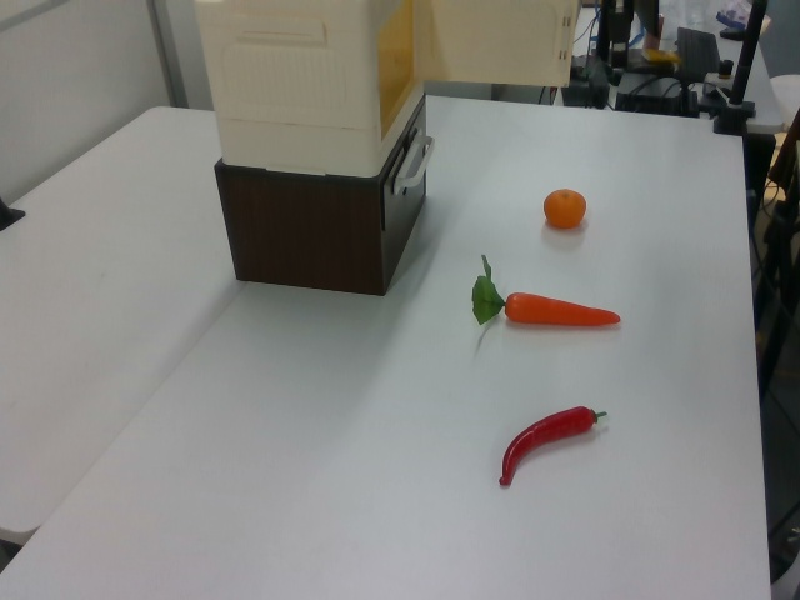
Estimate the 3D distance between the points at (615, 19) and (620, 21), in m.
0.013
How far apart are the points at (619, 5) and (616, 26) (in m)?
0.030
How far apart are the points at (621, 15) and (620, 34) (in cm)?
4.2
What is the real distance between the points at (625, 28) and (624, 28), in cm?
0.2
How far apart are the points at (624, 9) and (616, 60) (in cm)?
9.3
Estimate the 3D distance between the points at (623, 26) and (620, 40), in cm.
4.0
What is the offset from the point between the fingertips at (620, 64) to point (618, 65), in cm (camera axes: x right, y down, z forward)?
-0.5, 0.3, -0.5
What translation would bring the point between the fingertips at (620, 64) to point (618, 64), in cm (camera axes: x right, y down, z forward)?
-0.5, 0.2, -0.6
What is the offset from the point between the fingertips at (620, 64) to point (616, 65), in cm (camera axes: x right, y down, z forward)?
-0.7, 0.3, -0.5
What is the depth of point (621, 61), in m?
1.086
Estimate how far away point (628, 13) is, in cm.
100.4
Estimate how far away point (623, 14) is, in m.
1.007
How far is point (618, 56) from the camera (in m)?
1.083
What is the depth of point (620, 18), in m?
1.014
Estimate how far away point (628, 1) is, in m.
1.022
